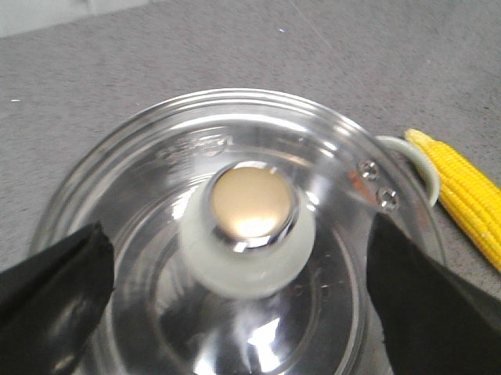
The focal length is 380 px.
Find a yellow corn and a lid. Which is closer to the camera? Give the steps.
Yellow corn: pixel (470, 197), depth ~ 37.0 cm
Lid: pixel (169, 322), depth ~ 26.9 cm
Depths: 26.9 < 37.0
Closer: lid
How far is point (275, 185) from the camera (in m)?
0.18
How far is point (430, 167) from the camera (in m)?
0.28
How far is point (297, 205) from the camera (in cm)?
18.5
